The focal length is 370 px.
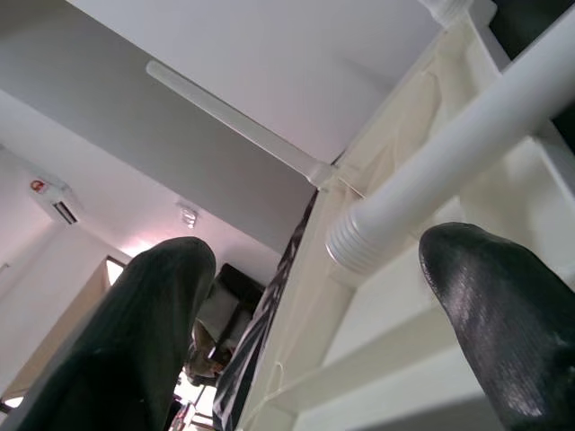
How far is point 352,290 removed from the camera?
0.311 meters

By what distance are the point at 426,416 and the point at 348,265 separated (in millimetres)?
87

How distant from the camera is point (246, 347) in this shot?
0.523m

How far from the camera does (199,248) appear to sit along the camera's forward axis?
0.306 feet

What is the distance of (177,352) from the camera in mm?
77

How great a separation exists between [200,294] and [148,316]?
0.086 ft

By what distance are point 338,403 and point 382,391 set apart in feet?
0.146

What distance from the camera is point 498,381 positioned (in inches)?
2.77

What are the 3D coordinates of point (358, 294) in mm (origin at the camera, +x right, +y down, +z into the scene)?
(59, 73, 300)

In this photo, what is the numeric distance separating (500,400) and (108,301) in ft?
0.257

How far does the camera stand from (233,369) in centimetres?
51.6

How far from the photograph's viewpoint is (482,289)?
0.074 meters

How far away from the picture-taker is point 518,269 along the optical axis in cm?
6.9

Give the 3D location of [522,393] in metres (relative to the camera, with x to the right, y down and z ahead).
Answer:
(0.043, 0.034, 0.065)

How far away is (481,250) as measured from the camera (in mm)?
78

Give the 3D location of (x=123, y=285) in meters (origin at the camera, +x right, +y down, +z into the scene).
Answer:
(-0.032, 0.015, 0.070)
